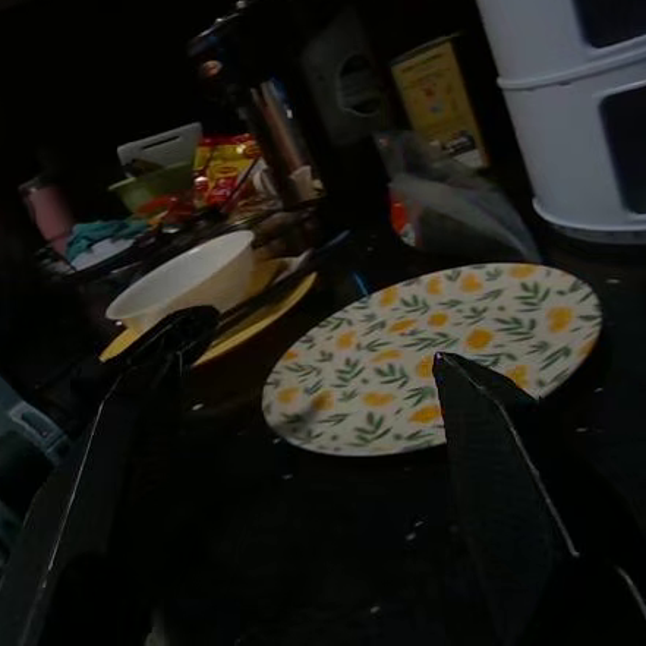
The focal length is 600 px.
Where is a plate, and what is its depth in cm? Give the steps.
Location: (350, 390)
Edge pixels: (272, 428), (590, 288)
Size in the image = √((590 - 272)² + (428 - 288)²) = 347 px
Physical size ≈ 18.8 cm
Distance from the camera = focal length · physical size / size in the image = 600 · 18.8 / 347 = 32.5 cm
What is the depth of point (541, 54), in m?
0.350
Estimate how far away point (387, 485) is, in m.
0.264
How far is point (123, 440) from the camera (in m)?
0.079
